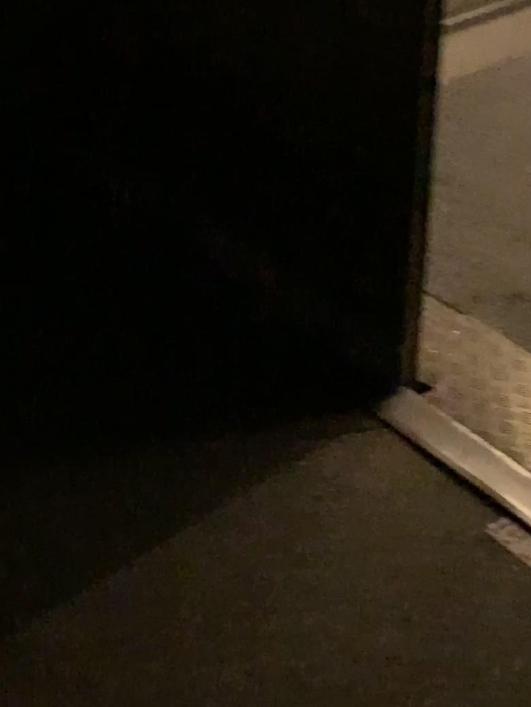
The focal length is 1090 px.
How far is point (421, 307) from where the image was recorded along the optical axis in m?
2.24

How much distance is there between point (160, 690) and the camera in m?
1.50

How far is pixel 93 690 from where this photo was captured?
1498 millimetres

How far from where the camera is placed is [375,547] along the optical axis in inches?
66.5

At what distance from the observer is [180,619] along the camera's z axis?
1.59 metres

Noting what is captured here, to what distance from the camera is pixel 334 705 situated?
1.47 meters

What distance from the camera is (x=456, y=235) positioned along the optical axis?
2517 mm

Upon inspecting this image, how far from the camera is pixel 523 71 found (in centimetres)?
325
